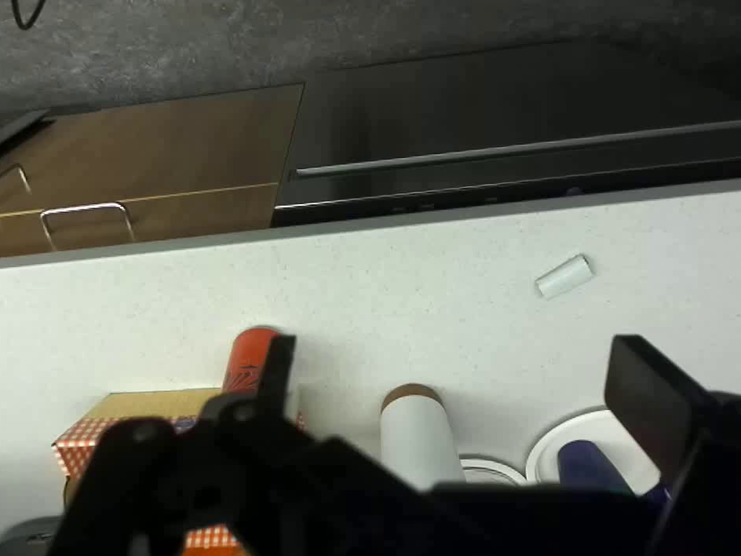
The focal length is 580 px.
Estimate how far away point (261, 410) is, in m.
0.117
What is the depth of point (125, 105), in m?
1.397
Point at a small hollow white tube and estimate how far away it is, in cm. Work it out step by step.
Pixel: (563, 276)
Edge pixels: (538, 292), (590, 263)
Size in the image = √((590 − 538)² + (292 − 263)²) = 60 px
True size ≈ 5.8 cm
Depth = focal length × true size ÷ size in the image = 580 × 5.8 ÷ 60 = 56.1 cm
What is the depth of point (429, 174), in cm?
67.2
